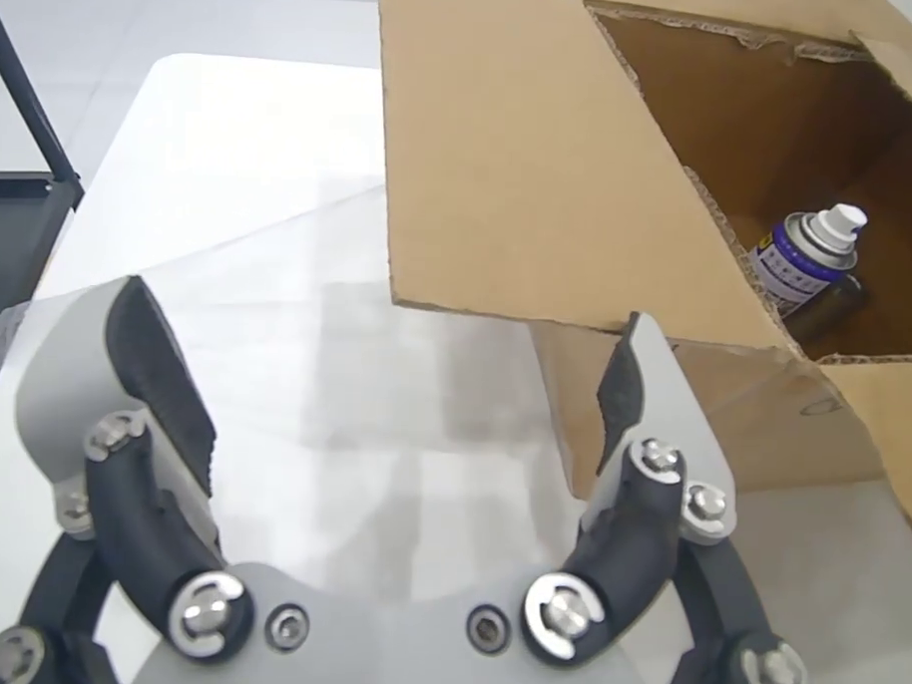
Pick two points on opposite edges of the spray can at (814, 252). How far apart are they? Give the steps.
Actual span ≈ 4.3 cm
Edges: (789, 216), (834, 281)
Span in pixels = √((834 - 789)² + (281 - 216)²) = 79 px
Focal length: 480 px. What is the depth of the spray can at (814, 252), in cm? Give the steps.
Distance = focal length × actual span / span in pixels = 480 × 4.3 / 79 = 26.1 cm
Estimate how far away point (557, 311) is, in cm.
13.1
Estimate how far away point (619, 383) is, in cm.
10.9
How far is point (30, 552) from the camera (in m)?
0.218
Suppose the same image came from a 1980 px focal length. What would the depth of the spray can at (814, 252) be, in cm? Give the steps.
Distance = focal length × actual span / span in pixels = 1980 × 4.3 / 79 = 107.8 cm
